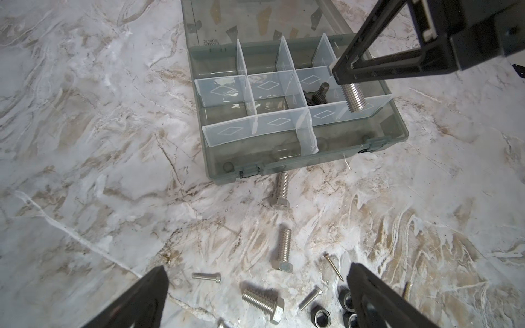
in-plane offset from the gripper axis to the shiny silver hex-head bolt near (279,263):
right 27 millimetres, down 107 millimetres
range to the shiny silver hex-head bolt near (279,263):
227 millimetres
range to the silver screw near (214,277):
237 millimetres
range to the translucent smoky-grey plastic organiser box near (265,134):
302 millimetres
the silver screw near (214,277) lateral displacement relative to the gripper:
left 55 millimetres
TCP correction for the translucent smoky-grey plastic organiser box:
right 14 millimetres, up 3 millimetres
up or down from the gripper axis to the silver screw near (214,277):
down
